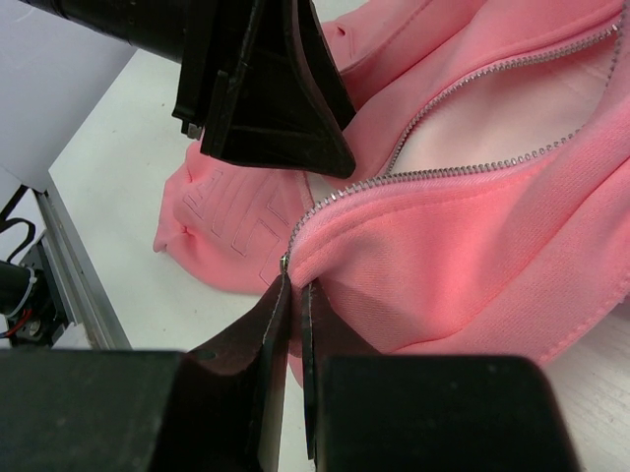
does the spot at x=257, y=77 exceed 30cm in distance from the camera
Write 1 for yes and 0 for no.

0

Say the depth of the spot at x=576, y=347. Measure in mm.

171

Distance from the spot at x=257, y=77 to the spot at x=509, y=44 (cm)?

11.9

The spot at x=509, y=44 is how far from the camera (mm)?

179

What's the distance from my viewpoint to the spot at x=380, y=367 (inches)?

1.3

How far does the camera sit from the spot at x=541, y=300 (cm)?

12.7

